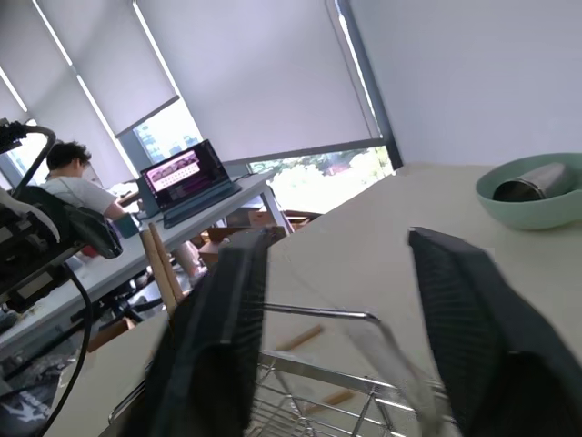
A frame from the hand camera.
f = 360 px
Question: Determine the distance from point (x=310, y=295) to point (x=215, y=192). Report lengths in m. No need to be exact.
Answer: 0.88 m

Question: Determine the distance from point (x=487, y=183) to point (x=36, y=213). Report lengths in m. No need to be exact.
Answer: 0.55 m

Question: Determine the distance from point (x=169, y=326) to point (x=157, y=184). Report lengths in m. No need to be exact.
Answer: 1.37 m

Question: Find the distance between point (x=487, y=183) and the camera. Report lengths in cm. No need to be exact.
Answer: 53 cm

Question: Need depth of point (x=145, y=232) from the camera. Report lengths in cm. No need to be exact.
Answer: 20 cm

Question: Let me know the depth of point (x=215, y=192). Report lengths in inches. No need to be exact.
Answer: 52 in

